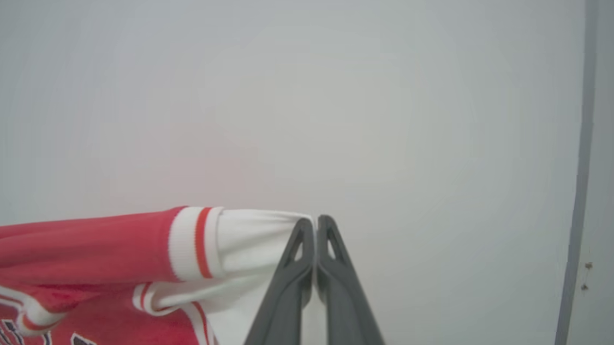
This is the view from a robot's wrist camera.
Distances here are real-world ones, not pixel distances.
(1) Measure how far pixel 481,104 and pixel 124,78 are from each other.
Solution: Approximately 41.8 cm.
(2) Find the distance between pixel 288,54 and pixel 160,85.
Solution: Approximately 15.7 cm.
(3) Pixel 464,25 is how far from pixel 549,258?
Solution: Approximately 29.4 cm.
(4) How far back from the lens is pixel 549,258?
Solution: Approximately 31.4 cm.
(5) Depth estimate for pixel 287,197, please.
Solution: Approximately 31.9 cm.
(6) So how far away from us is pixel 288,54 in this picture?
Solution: Approximately 30.5 cm.
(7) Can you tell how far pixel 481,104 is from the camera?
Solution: Approximately 29.8 cm.
